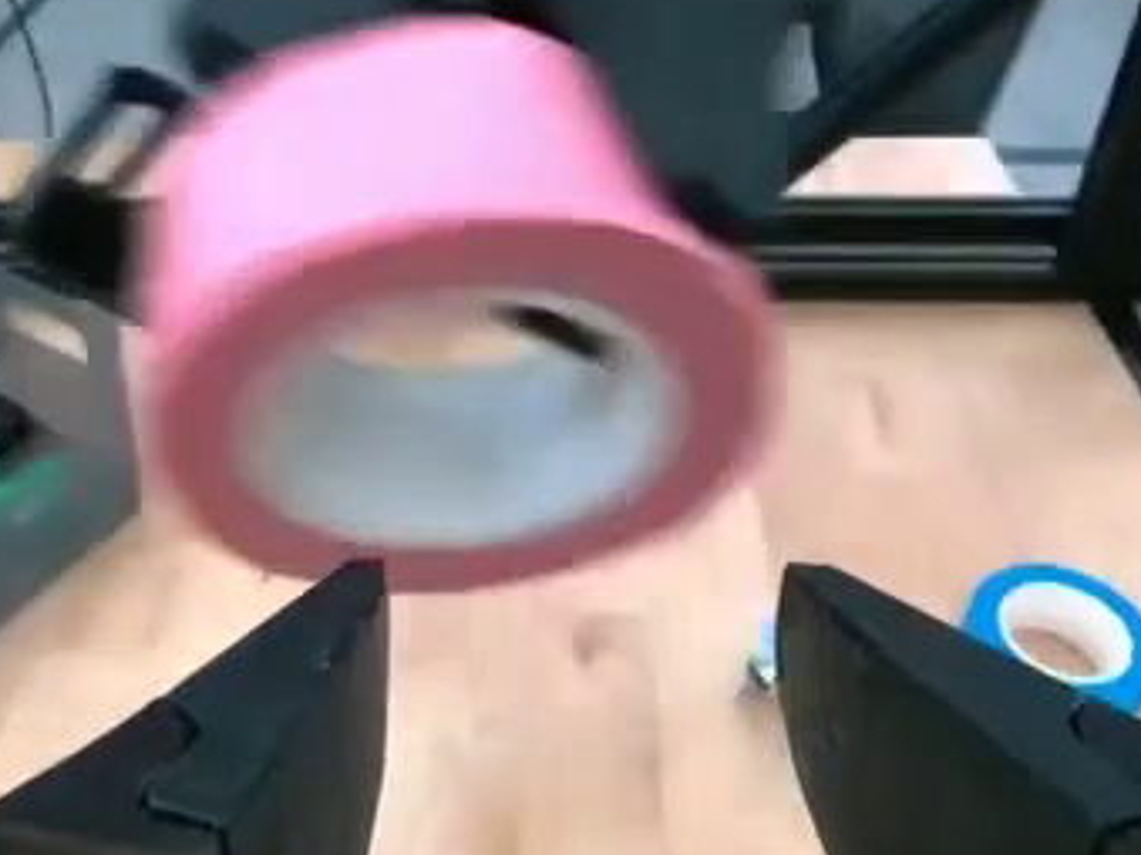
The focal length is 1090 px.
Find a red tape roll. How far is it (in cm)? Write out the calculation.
Location: (402, 176)
Opposite edges: (149, 346), (738, 262)
Size in the image = √((738 − 149)² + (346 − 262)²) = 595 px
True size ≈ 5.1 cm
Depth = focal length × true size ÷ size in the image = 1090 × 5.1 ÷ 595 = 9.3 cm
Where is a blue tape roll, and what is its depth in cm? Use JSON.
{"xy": [1028, 597], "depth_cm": 38.2}
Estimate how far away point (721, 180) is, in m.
0.091
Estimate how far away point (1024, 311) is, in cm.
55.0
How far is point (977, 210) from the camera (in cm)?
58.1
